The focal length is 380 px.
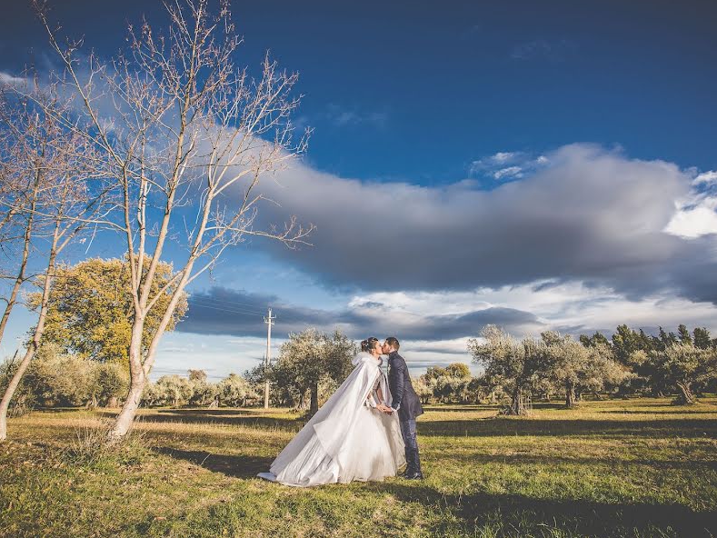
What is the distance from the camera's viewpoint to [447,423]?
24244 millimetres

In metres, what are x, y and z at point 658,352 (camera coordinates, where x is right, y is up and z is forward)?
(33.77, -9.38, 41.10)

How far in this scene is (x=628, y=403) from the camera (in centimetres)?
4360

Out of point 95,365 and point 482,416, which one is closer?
point 482,416

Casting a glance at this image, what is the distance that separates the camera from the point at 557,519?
5732 mm

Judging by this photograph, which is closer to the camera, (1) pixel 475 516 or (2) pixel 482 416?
(1) pixel 475 516

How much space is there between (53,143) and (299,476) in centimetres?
1300

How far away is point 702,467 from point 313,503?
9.57m

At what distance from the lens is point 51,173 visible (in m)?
14.4

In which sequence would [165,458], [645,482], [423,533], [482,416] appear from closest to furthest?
[423,533] → [645,482] → [165,458] → [482,416]

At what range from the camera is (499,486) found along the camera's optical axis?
778 centimetres

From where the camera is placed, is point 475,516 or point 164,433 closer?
point 475,516

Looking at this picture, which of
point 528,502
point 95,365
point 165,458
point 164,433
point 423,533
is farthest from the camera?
point 95,365

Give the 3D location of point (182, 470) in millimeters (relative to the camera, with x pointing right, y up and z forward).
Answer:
(-4180, -4818, 9352)

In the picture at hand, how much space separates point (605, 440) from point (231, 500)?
47.1ft

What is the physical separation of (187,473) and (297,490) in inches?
125

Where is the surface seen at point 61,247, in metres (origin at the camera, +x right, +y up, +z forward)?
(-11.37, 0.81, 15.31)

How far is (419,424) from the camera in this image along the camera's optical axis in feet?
77.0

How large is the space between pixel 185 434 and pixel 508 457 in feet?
48.1

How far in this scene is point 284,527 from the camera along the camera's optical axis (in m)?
5.75

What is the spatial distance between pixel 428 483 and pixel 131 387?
8.56m

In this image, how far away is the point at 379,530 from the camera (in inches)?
223

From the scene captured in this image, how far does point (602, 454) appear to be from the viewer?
11.3 meters
